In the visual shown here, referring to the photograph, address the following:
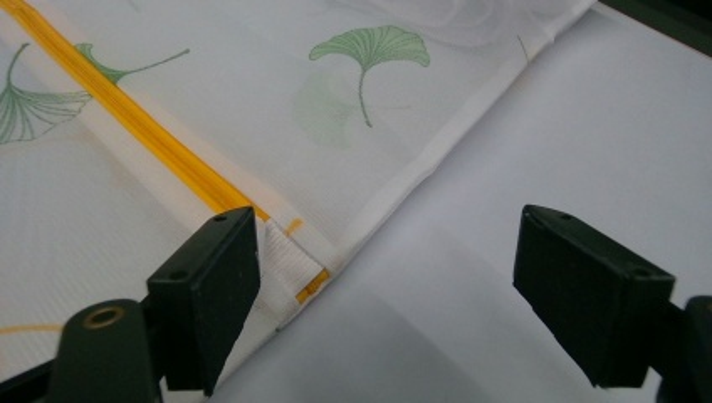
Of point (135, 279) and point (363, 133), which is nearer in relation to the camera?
point (135, 279)

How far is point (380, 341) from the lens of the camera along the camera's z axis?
0.409ft

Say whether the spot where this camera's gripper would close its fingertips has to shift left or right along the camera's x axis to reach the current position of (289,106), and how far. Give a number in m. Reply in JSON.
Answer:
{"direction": "left", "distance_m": 0.040}

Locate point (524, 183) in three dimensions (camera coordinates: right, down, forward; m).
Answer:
(0.081, -0.009, 0.174)

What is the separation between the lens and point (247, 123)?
0.167 metres

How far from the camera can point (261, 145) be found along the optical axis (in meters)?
0.162

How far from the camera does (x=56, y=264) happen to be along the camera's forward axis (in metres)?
0.120

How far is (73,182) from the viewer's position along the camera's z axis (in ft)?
0.445

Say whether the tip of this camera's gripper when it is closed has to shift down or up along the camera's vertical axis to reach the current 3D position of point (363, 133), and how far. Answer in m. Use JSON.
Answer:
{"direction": "up", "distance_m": 0.041}

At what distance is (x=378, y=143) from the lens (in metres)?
0.171

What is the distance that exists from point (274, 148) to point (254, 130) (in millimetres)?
14

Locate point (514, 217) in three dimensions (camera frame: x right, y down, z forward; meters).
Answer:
(0.072, 0.007, 0.162)

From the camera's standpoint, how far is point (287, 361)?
114mm

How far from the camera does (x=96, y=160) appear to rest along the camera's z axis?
142mm

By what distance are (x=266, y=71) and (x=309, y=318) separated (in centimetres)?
12.9

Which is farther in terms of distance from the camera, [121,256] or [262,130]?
[262,130]

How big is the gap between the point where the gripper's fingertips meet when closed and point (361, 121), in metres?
0.080

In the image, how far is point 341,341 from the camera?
0.401ft

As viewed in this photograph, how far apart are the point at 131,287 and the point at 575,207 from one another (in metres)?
0.181

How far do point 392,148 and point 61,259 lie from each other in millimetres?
134

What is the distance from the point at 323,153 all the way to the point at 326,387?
9.4 centimetres

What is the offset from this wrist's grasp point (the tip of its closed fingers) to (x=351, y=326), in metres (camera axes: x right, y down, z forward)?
(-0.010, 0.035, 0.013)

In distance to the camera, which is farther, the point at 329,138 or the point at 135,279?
the point at 329,138

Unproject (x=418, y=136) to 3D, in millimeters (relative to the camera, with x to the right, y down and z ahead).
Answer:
(31, -32, 178)
